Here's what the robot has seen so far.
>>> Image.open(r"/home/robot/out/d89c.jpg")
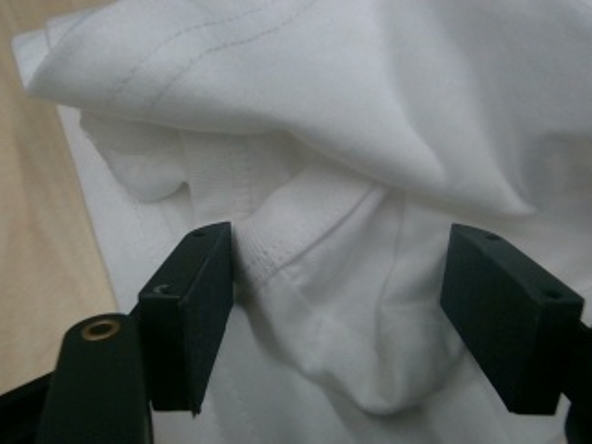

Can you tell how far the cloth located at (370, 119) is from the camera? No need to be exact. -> 0.08 meters
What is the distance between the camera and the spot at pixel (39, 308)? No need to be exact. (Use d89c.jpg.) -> 0.11 meters
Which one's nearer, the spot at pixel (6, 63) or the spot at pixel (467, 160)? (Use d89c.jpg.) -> the spot at pixel (467, 160)
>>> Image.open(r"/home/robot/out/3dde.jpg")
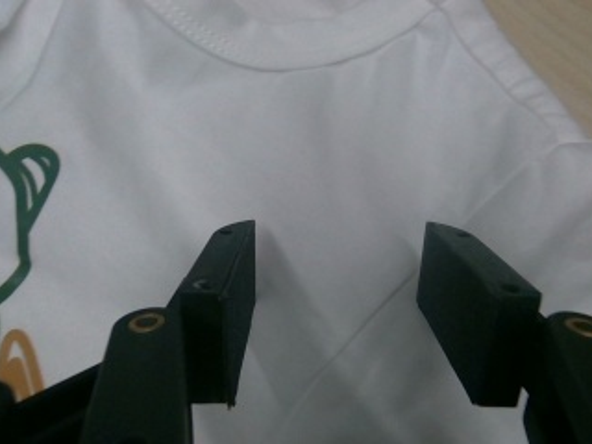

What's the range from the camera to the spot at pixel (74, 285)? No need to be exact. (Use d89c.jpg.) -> 0.11 meters
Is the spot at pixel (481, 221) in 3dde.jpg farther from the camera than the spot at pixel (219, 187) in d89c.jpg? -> yes
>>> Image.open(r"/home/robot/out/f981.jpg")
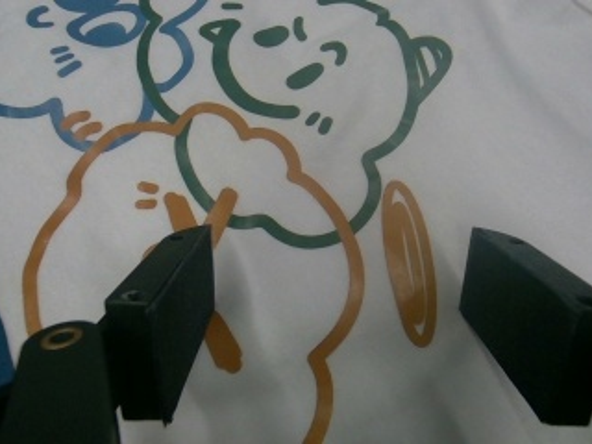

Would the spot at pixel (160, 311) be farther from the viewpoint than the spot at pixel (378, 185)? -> no
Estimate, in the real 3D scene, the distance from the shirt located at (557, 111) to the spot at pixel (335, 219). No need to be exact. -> 0.08 meters
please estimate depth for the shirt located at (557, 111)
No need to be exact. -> 0.13 meters
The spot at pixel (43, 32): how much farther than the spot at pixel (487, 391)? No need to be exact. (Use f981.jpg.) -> 0.04 meters
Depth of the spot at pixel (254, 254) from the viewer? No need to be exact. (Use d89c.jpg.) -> 0.09 meters
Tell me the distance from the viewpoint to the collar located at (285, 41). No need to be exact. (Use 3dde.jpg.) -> 0.13 meters
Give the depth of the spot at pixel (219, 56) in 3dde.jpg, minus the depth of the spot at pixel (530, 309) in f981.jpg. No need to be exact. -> 0.06 meters
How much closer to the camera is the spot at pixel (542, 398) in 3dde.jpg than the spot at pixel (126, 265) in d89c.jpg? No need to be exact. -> 0.03 meters
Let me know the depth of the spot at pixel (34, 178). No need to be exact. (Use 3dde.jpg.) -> 0.12 meters
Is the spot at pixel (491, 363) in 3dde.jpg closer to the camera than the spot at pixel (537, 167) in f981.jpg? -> yes
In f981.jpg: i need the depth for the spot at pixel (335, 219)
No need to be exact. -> 0.11 meters
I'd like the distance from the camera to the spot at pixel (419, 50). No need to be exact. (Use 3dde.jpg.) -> 0.13 meters
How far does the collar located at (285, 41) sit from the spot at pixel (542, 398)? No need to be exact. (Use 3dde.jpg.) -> 0.12 meters
